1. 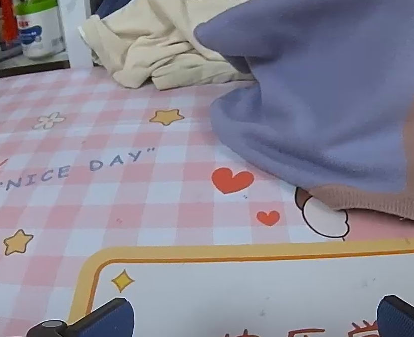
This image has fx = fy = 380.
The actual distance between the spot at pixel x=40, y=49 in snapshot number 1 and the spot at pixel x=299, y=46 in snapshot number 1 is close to 459 mm.
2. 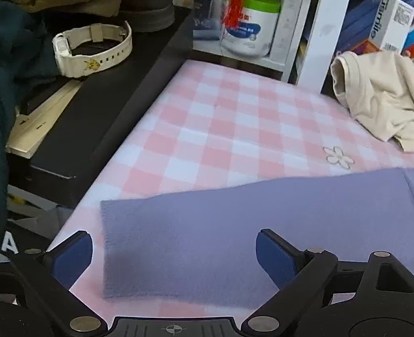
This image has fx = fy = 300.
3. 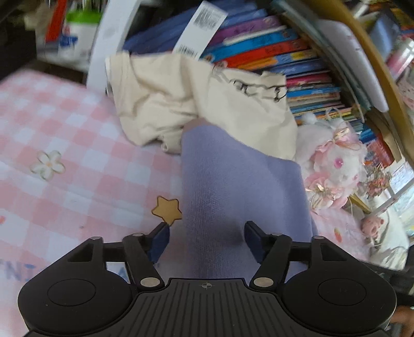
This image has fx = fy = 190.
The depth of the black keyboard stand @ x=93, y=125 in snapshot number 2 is 249 mm.
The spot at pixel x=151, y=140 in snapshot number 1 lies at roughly 357 mm from the camera.
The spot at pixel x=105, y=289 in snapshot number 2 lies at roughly 163 mm from the camera.
